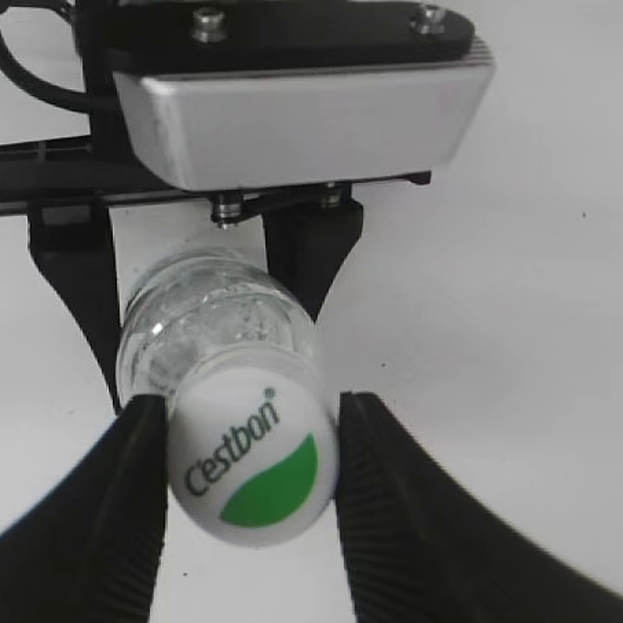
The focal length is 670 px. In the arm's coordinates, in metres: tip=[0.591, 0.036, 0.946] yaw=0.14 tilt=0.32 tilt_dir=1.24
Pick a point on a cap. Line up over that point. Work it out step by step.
Cap: pixel (252, 468)
Going straight down, the gripper lands at: (255, 446)
Offset right in the image: about -0.001 m
Offset up in the image: about -0.003 m
Image right, in the arm's axes = (cos(yaw), sin(yaw)) = (cos(0.14), sin(0.14)) = (0.990, 0.140)
Image up, in the arm's axes = (-sin(yaw), cos(yaw)) = (-0.140, 0.990)
Move = offset right * image right + offset up * image up = -0.001 * (0.990, 0.140) + (-0.003) * (-0.140, 0.990) = (-0.001, -0.003) m
Goal = tip + move = (0.591, 0.036) + (-0.001, -0.003) = (0.590, 0.033) m
Length of the move = sqrt((-0.001)^2 + (-0.003)^2) = 0.003 m
Lined up to begin with (within 0.02 m)? 0.003 < 0.02, so yes
